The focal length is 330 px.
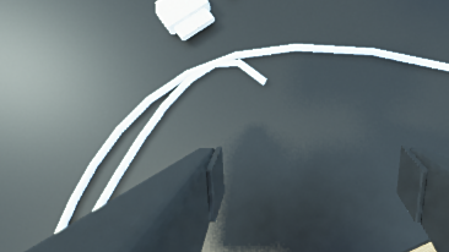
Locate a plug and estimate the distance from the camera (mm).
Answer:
[184,11], 189 mm

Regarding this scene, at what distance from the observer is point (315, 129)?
174 mm

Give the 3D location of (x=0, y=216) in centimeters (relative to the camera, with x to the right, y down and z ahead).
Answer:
(-10.8, 4.4, 18.8)

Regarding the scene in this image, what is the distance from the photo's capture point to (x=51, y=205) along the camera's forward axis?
18.5 cm

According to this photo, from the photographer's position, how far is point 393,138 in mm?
167

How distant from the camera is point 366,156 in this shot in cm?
16.8

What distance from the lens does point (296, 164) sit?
172 mm

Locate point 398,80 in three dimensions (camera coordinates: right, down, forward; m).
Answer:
(0.098, -0.025, 0.173)

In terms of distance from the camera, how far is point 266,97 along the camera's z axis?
18.2cm

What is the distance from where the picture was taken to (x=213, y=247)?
6.68 inches

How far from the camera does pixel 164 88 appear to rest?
187 mm
